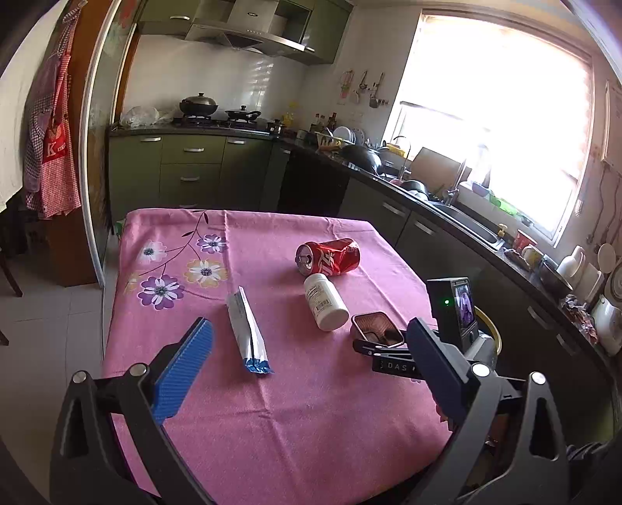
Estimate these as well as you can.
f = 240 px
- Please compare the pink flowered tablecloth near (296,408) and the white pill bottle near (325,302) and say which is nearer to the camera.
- The pink flowered tablecloth
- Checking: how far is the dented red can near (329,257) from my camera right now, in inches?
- About 15.5 inches
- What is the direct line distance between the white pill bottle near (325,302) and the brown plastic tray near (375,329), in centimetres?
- About 9.0 centimetres
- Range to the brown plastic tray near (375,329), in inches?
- About 12.9 inches
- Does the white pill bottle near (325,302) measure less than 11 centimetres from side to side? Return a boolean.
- True
